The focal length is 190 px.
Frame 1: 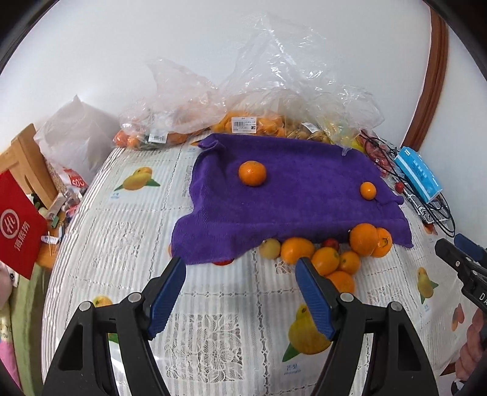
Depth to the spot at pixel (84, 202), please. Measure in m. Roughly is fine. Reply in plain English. I'd say 0.25 m.
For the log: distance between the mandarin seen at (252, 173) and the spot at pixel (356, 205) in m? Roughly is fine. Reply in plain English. 0.19 m or so.
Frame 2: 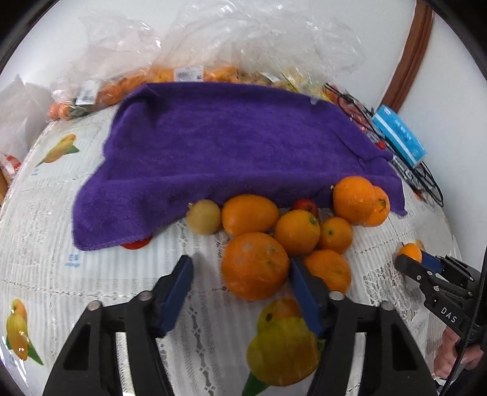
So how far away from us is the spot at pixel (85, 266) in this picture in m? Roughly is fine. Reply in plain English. About 0.10 m from the camera.
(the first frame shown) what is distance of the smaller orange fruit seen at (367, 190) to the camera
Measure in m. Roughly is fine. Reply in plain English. Around 0.28 m.
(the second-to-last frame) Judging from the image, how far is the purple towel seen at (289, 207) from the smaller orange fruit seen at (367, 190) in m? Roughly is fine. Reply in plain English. Just about 0.16 m.
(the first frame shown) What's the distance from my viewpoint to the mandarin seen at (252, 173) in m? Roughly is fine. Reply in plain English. About 0.27 m from the camera.
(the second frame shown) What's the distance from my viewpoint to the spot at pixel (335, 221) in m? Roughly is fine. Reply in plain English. It's about 0.13 m away.
